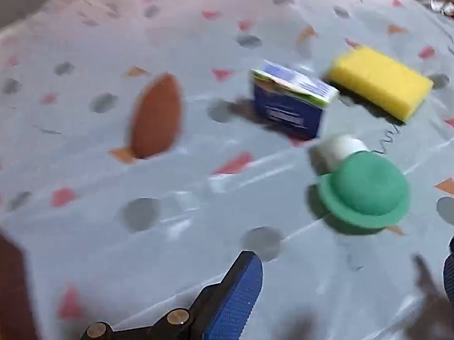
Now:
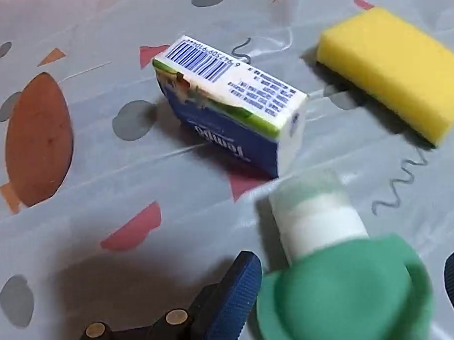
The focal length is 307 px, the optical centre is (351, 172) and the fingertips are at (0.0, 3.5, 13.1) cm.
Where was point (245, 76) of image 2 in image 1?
[305, 81]
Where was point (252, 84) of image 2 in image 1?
[310, 84]
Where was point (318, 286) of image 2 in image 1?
[353, 170]
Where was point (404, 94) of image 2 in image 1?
[385, 94]
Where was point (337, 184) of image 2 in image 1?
[353, 133]
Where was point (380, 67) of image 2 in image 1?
[369, 80]
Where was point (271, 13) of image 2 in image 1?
[298, 51]
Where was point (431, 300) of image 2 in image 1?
[411, 195]
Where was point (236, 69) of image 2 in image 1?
[300, 78]
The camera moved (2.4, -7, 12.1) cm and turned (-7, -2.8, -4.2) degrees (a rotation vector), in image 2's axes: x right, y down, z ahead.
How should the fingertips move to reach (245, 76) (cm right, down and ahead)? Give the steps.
Match in image 1: (305, 81)
Lens distortion: significant, but it mostly cancels in the depth
With the camera's turn undone = (305, 81) rotated by (7, 2.8, 4.2) degrees = (327, 36)
Disparity in x = 327 − 245 = 82 px
Pixels from centre = 327 − 351 = -24 px
Depth = (focal length × move right − pixels from centre × move ahead) ÷ disparity = (307 × 2.4 − (-24) × 12.1) ÷ 82 = (736.8 − (-290.4)) ÷ 82 = 1027.2 ÷ 82 = 12.5 cm
Right of the camera ≈ -4.8 cm
Down from the camera ≈ -4.3 cm
Offset = (right, down, depth) − fingertips = (-4.8, -4.3, 12.5) − (0.0, 3.5, 13.1) = (-4.8, -7.8, -0.6) cm
Would the fingertips close on that exact spot? no
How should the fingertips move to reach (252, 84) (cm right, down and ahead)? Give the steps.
Match in image 1: (310, 84)
Lens distortion: small
With the camera's turn undone = (310, 84) rotated by (7, 2.8, 4.2) degrees = (332, 40)
Disparity in x = 332 − 252 = 80 px
Pixels from centre = 332 − 351 = -19 px
Depth = (focal length × move right − pixels from centre × move ahead) ÷ disparity = (307 × 2.4 − (-19) × 12.1) ÷ 80 = (736.8 − (-229.9)) ÷ 80 = 966.7 ÷ 80 = 12.1 cm
Right of the camera ≈ -4.2 cm
Down from the camera ≈ -3.7 cm
Offset = (right, down, depth) − fingertips = (-4.2, -3.7, 12.1) − (0.0, 3.5, 13.1) = (-4.2, -7.2, -1.0) cm
Would the fingertips close on that exact spot? no
